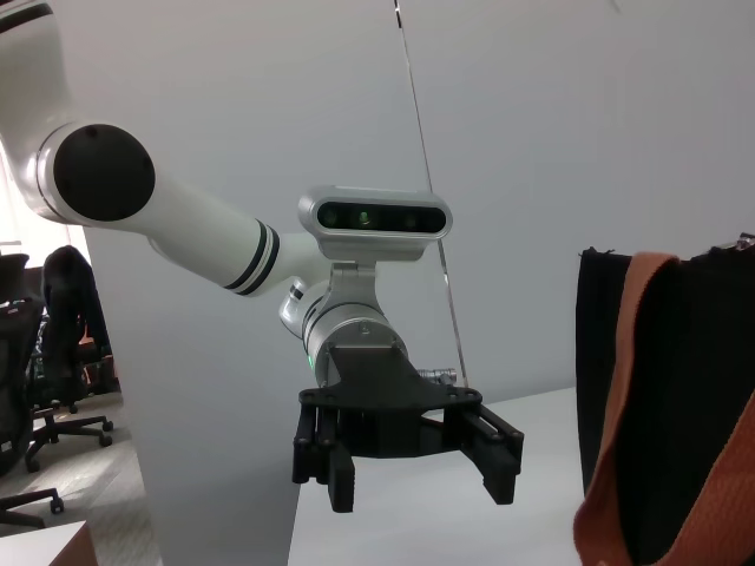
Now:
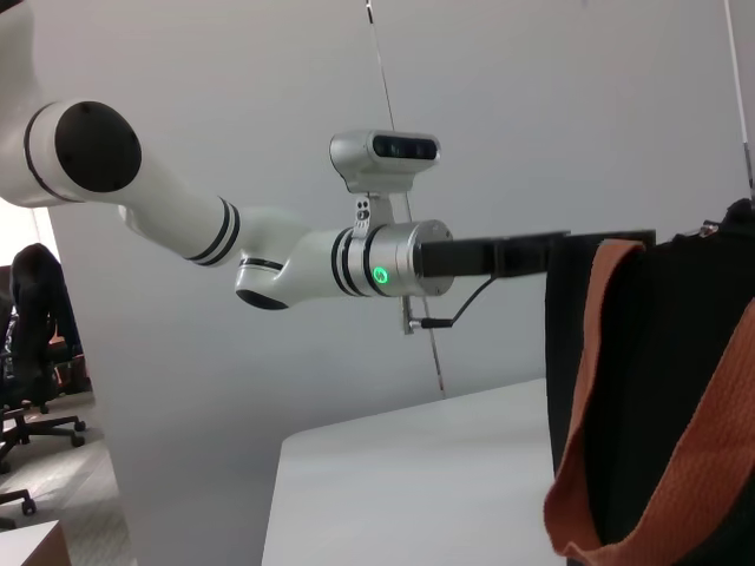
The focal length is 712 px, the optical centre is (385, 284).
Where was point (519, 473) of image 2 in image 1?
[547, 485]
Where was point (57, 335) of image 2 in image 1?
[86, 336]
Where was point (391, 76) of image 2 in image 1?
[419, 82]
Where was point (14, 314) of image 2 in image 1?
[45, 315]
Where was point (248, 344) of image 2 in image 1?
[274, 350]
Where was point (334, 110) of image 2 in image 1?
[362, 116]
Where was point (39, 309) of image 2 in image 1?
[68, 310]
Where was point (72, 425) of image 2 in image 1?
[100, 425]
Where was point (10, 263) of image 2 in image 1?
[41, 265]
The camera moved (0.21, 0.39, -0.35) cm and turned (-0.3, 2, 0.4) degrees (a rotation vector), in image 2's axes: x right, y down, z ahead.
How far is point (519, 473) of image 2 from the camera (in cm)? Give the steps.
Match in image 1: (547, 485)
Lens distortion: small
Without the rotation = (547, 485) rotated by (0.3, -2, -0.4) degrees = (522, 478)
Disparity in y = 478 - 473 = 5 px, too small to triangulate
Estimated depth ≈ 62.5 cm
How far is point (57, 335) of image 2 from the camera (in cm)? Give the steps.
Match in image 1: (86, 336)
Lens distortion: small
Without the rotation = (86, 336) rotated by (0.3, -2, -0.4) degrees = (57, 335)
Disparity in x = 57 - 57 = 0 px, too small to triangulate
Estimated depth ≈ 394.1 cm
